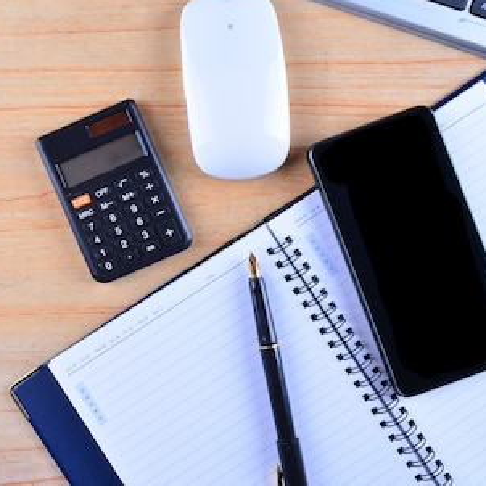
### Camera-to-black pocket calculator at <115, 192> range?
[A] 83.6 cm
[B] 165.7 cm
A

### How far from the camera would you say the black smartphone at <415, 251> is?
[A] 144.8 cm
[B] 81.7 cm
B

### Please tell me the depth of the white wireless mouse at <235, 84> as seen from the camera.
[A] 52.7 cm
[B] 22.0 cm
[C] 81.5 cm
[D] 34.0 cm
C

### What's the camera depth reading for the spot at <354, 60>?
[A] 84.5 cm
[B] 57.9 cm
A

### Tell me how far into the scene the spot at <271, 237> sits, measured from the camera.
[A] 83.9 cm
[B] 43.5 cm
A

### Roughly how far is the white wireless mouse at <235, 84> from the spot at <354, 60> in the actual scene?
[A] 8.1 cm
[B] 34.7 cm
[C] 13.2 cm
[D] 21.4 cm
A

### I need the actual distance from the black smartphone at <415, 251> to the black pocket calculator at <115, 192>, not the on-screen one.
[A] 34.5 cm
[B] 9.1 cm
[C] 67.2 cm
[D] 17.7 cm
D

### Estimate depth: the spot at <481, 280>.
[A] 39.1 cm
[B] 27.0 cm
[C] 56.5 cm
[D] 81.6 cm
D

